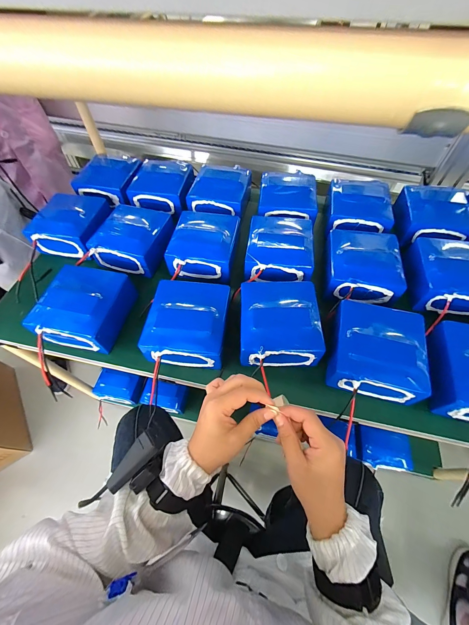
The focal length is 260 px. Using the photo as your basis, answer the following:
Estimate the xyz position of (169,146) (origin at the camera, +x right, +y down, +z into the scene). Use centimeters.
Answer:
(-36.1, -92.7, 147.7)

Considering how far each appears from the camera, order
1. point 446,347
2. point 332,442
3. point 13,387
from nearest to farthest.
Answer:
point 332,442, point 446,347, point 13,387

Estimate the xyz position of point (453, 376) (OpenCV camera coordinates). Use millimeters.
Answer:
(337, 99, 407)

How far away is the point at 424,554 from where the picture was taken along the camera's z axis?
33.62 inches

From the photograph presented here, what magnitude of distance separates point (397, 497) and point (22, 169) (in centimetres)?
177.0

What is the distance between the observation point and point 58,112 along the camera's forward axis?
3.457 ft

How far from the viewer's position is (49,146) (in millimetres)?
977

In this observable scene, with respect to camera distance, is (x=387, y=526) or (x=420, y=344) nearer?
(x=420, y=344)

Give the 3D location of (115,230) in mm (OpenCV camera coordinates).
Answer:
(-267, -185, 594)

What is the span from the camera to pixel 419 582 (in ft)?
2.689

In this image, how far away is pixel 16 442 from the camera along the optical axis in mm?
927

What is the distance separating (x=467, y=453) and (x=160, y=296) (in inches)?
38.36

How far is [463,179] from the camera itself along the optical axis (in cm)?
73.0

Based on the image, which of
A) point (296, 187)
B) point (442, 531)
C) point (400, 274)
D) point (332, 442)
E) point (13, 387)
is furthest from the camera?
point (13, 387)

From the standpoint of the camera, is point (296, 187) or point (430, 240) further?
point (296, 187)

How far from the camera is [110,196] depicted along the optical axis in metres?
0.688

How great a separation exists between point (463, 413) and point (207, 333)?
410 mm

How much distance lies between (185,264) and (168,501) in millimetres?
401

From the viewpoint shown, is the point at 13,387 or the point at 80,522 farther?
the point at 13,387

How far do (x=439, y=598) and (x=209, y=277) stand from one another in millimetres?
1158

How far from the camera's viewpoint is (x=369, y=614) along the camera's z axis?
0.251 metres

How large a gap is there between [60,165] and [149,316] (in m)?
0.970

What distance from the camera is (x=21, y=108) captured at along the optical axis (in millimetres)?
865
